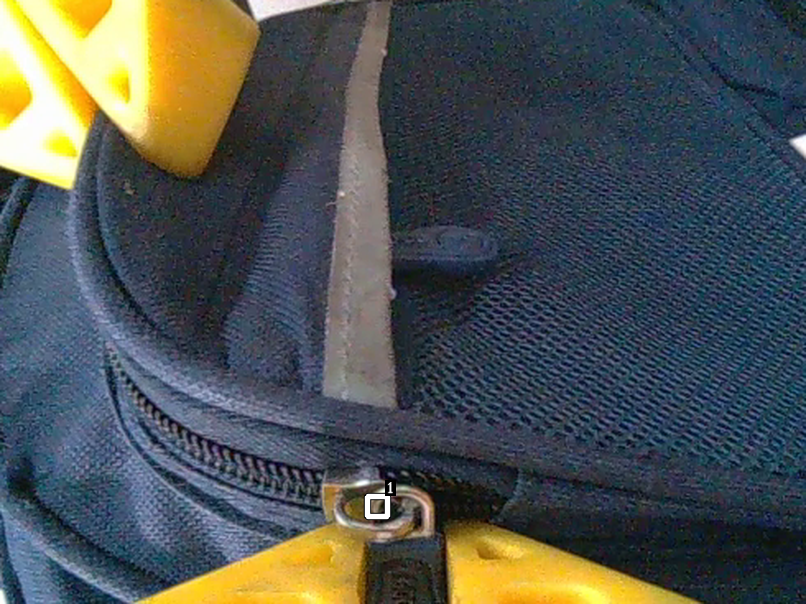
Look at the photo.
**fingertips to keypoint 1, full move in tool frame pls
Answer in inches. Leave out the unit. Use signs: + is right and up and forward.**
[-0.1, +0.5, -0.2]

